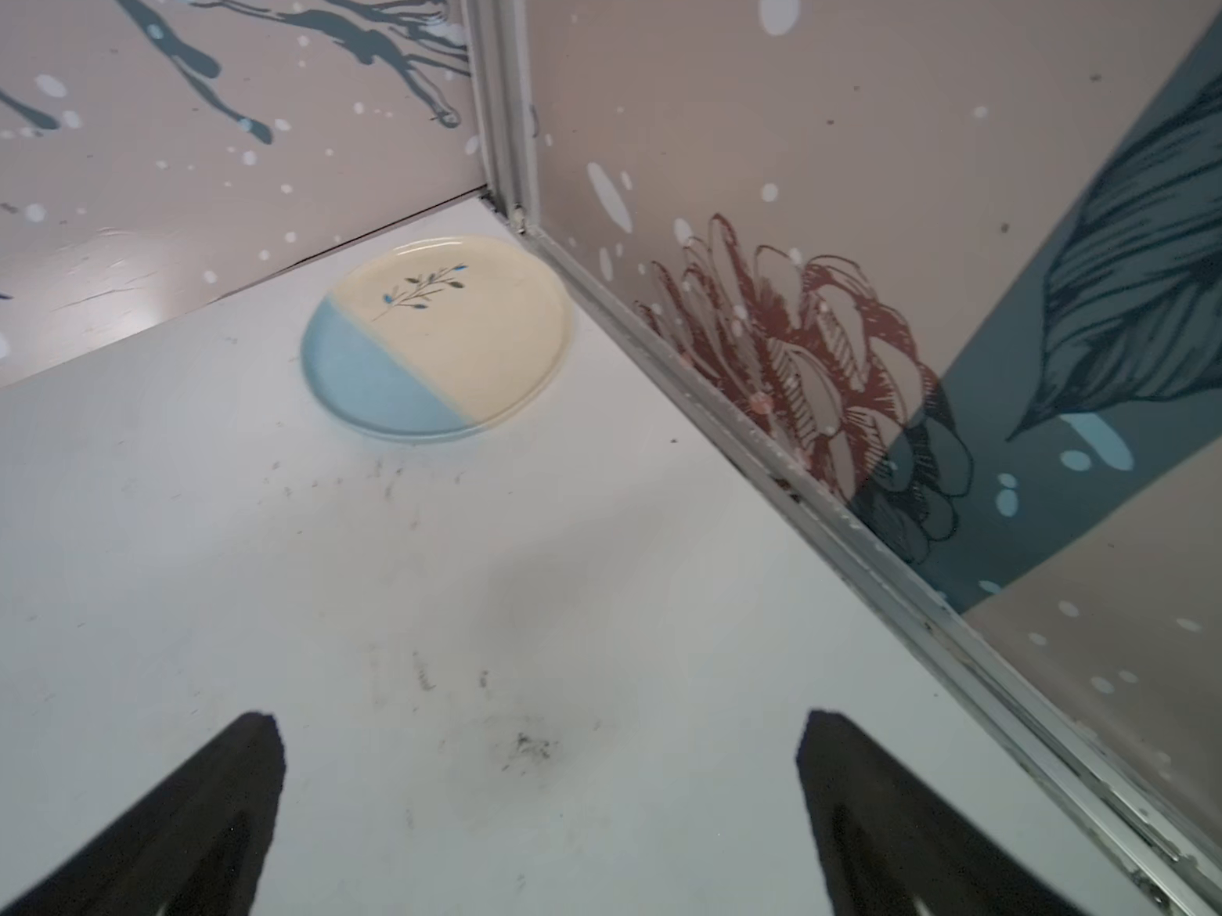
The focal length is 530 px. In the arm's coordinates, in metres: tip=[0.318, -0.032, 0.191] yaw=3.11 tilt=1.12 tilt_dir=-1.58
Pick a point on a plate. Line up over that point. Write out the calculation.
Plate: pixel (438, 337)
Going straight down, the gripper lands at: (562, 820)
Error right in the image ≈ -0.087 m
Error up in the image ≈ 0.285 m
Image right, in the arm's axes = (cos(yaw), sin(yaw)) = (cos(3.11), sin(3.11)) = (-1.000, 0.032)
Image up, in the arm's axes = (-sin(yaw), cos(yaw)) = (-0.032, -1.000)
Move = error right × image right + error up × image up = -0.087 × (-1.000, 0.032) + 0.285 × (-0.032, -1.000) = (0.078, -0.288) m
Target = tip + move = (0.318, -0.032) + (0.078, -0.288) = (0.396, -0.320) m
Length of the move = √(0.078² + (-0.288)²) = 0.298 m
Lined up before moving (within 0.02 m)? 0.298 ≥ 0.02, so no
